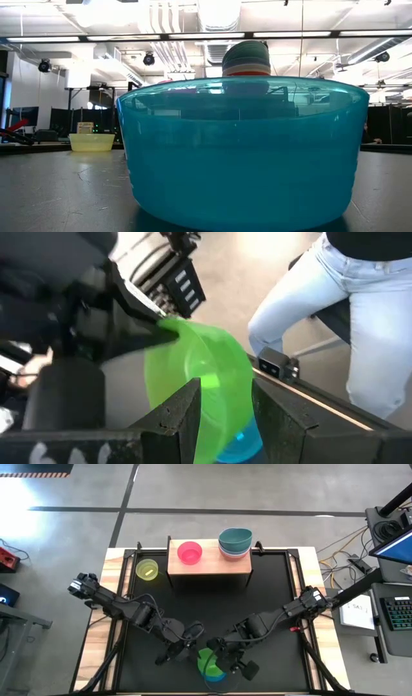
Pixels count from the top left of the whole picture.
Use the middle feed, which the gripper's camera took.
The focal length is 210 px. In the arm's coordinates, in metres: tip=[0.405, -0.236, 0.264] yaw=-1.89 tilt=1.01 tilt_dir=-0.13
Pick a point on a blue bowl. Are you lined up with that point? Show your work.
Blue bowl: at (247, 442)
Spot straight below the gripper: (242, 416)
Gap right in the picture ≈ -0.026 m, after correcting for the viewing angle (in raw pixels, the point is right of the landing spot)
Gap up in the picture ≈ 0.025 m, after correcting for the viewing angle (in raw pixels, the point is below the landing spot)
Picture right, in the arm's axes = (cos(yaw), sin(yaw)) = (cos(-1.89), sin(-1.89)) = (-0.314, -0.949)
Picture up, in the arm's axes = (-sin(yaw), cos(yaw)) = (0.949, -0.314)
Move = gap right × picture right + gap up × picture up = -0.026 × (-0.314, -0.949) + 0.025 × (0.949, -0.314) = (0.032, 0.017) m
Goal = tip + move = (0.405, -0.236) + (0.032, 0.017) = (0.437, -0.219) m
Length of the move = √(0.032² + 0.017²) = 0.036 m
Lined up (within 0.02 m)? 0.036 ≥ 0.02, so no
